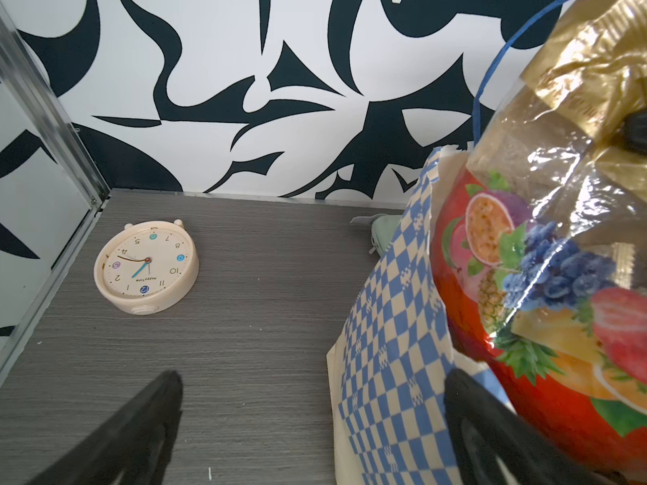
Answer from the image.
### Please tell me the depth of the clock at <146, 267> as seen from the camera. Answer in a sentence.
The distance from the camera to the clock at <146, 267> is 0.364 m.

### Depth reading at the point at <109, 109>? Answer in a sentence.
The point at <109, 109> has a depth from the camera of 0.396 m.

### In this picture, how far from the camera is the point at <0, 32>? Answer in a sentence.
In camera coordinates, the point at <0, 32> has a depth of 0.303 m.

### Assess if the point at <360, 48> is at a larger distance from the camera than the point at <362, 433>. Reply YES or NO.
YES

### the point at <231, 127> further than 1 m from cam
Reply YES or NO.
NO

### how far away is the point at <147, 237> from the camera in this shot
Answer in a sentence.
The depth of the point at <147, 237> is 0.391 m.

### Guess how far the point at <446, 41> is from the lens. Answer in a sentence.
Seen from the camera, the point at <446, 41> lies at a depth of 0.371 m.

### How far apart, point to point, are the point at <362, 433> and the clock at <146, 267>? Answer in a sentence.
The Euclidean distance from the point at <362, 433> to the clock at <146, 267> measures 0.333 m.

